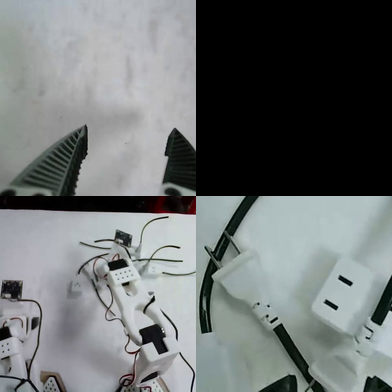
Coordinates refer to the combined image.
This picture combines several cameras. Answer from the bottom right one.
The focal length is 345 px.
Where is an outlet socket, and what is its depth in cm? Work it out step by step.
Pixel: (338, 294)
Edge pixels: (330, 326), (365, 267)
Span in the image = √((365 − 330)² + (326 − 267)²) = 69 px
Real span ≈ 2.9 cm
Depth = focal length × real span / span in the image = 345 × 2.9 / 69 = 14.5 cm
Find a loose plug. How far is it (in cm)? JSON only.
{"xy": [334, 377], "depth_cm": 16.3}
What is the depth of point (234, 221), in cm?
17.8
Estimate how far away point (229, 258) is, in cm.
18.5
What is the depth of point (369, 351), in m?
0.151
